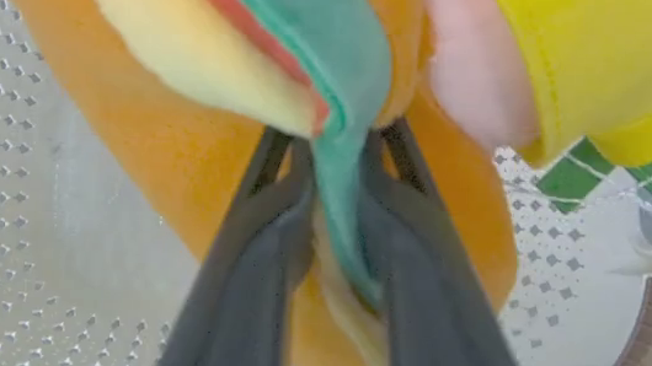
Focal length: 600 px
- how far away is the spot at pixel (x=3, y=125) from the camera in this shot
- 303 mm
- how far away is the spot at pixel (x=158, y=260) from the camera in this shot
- 356 mm
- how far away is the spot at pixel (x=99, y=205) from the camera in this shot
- 361 mm
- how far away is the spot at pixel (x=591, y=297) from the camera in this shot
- 262 mm
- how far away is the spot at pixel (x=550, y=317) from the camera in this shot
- 271 mm
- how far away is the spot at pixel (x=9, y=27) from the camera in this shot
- 286 mm
